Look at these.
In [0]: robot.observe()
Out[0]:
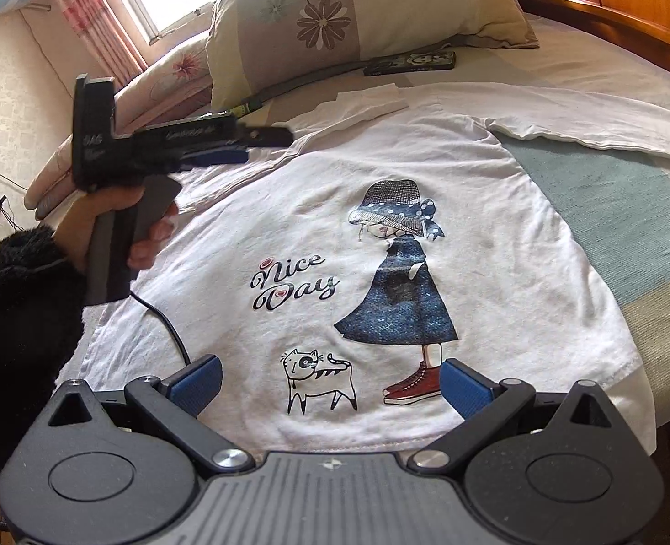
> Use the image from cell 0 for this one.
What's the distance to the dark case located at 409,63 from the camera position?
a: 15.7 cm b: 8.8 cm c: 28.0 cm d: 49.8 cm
d
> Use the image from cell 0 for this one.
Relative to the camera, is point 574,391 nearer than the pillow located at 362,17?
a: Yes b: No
a
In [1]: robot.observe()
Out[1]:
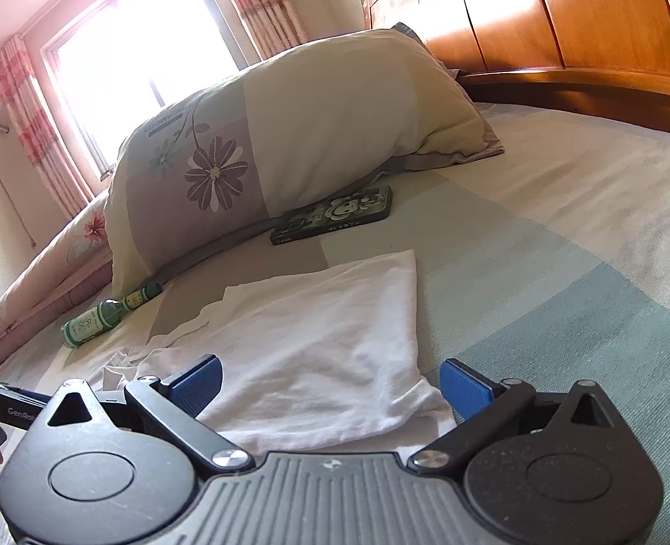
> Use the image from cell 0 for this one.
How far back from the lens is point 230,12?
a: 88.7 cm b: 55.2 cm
b
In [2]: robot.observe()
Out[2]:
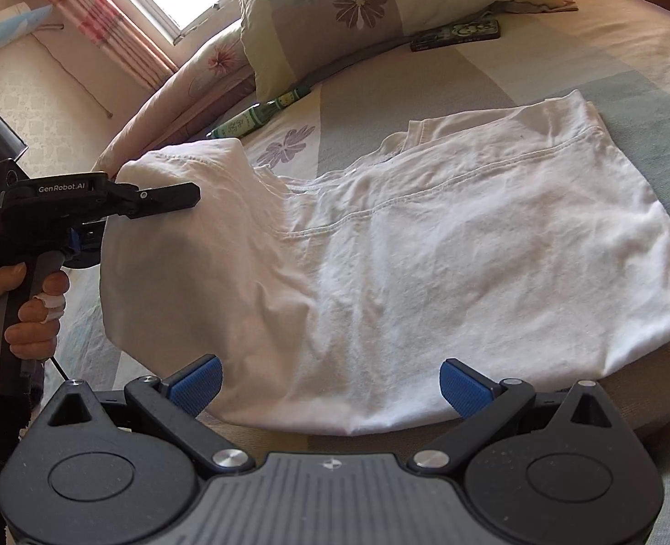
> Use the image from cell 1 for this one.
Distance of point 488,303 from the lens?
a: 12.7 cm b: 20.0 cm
b
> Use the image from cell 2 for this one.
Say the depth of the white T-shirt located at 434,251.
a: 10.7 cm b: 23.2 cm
b
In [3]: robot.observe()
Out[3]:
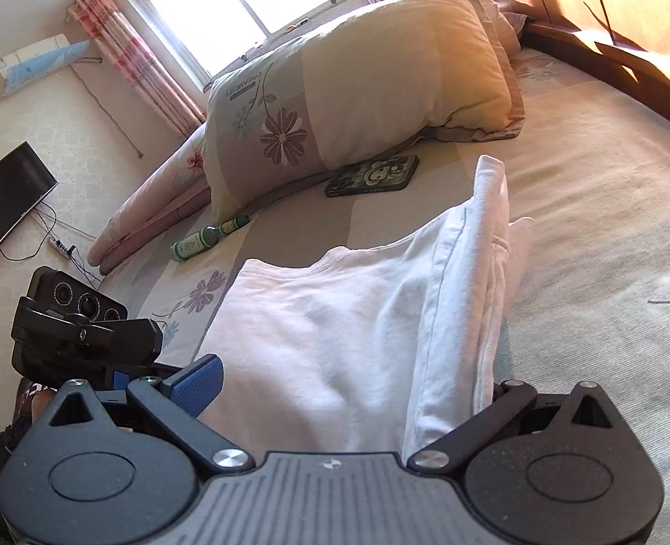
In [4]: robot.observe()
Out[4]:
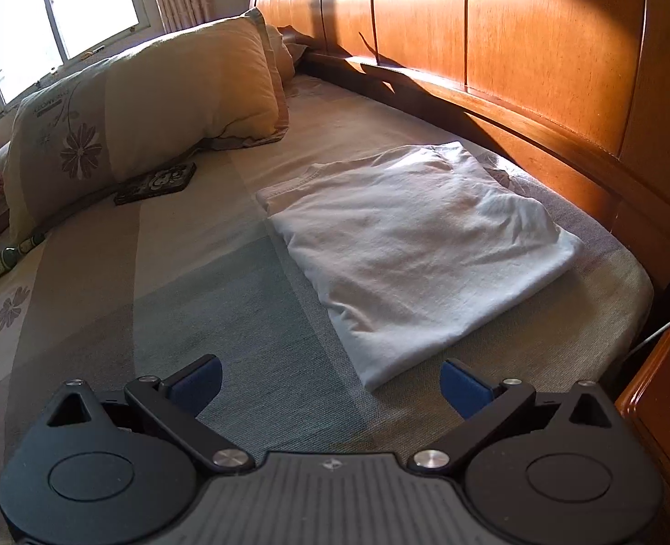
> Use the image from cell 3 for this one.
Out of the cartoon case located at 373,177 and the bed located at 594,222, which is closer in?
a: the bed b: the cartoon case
a
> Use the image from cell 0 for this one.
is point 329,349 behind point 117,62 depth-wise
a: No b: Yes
a
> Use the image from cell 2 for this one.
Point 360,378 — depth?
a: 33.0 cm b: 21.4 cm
b
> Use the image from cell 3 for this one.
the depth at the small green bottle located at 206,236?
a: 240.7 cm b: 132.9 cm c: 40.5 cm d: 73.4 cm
d
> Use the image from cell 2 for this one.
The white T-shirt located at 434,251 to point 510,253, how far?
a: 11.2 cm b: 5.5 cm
b
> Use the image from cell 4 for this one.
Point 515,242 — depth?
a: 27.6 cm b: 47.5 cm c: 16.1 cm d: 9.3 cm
a
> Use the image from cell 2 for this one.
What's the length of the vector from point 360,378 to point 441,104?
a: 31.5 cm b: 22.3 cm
a
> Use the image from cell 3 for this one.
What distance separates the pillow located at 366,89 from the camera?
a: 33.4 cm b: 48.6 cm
b
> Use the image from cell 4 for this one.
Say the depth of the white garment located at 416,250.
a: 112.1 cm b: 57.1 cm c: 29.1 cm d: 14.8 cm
c
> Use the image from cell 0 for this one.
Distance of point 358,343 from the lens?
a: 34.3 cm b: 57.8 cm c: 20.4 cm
c
